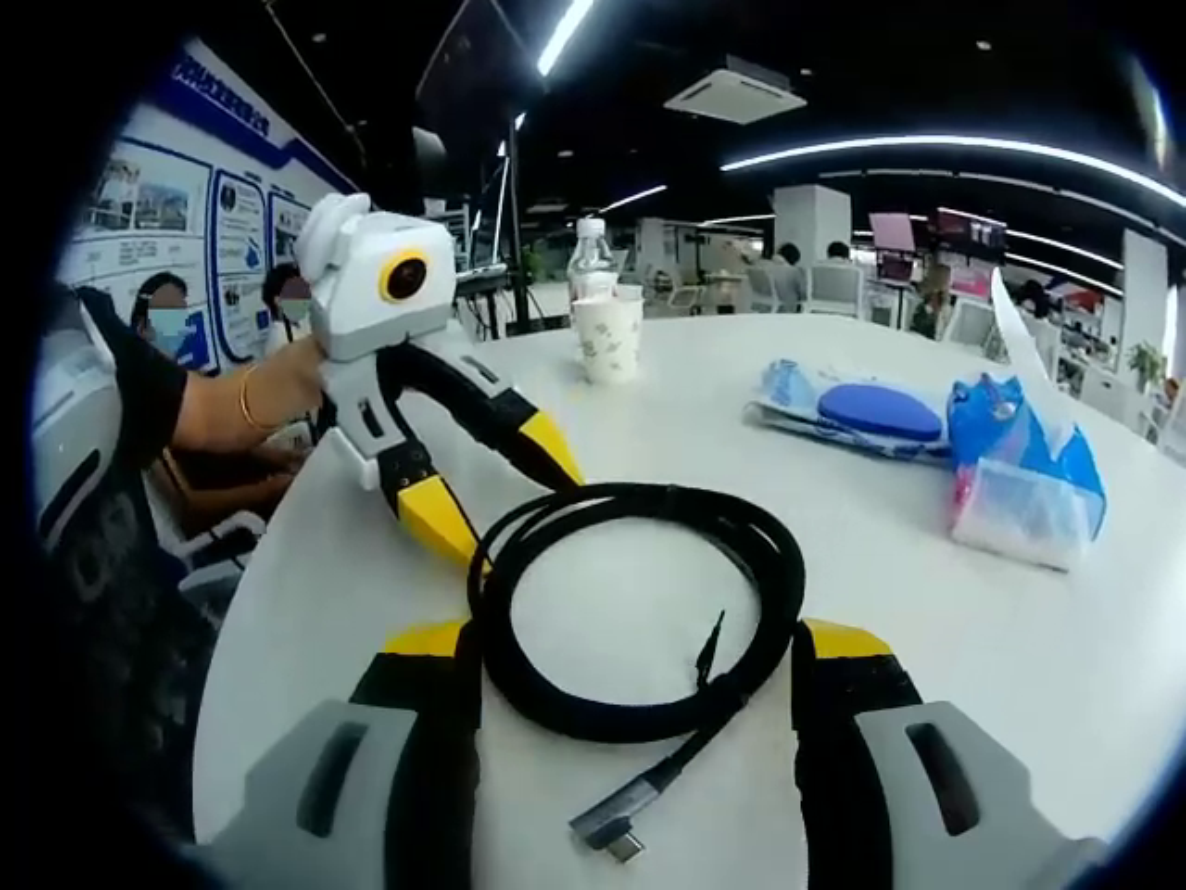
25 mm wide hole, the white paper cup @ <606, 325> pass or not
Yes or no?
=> No.
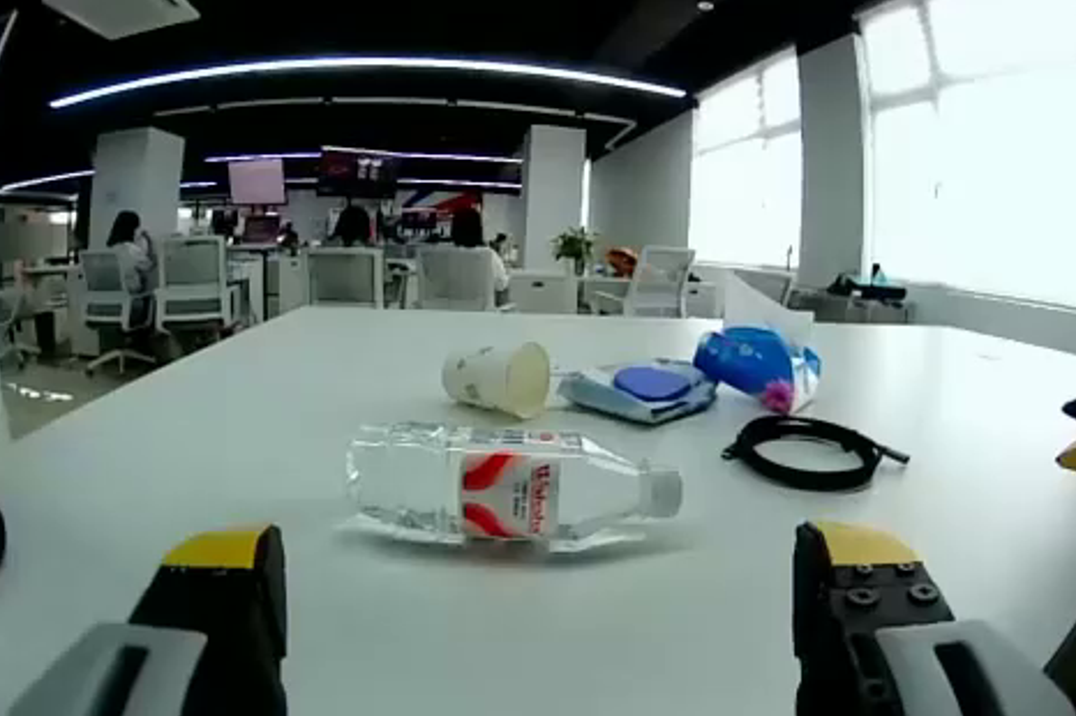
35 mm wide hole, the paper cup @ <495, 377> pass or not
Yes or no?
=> No.
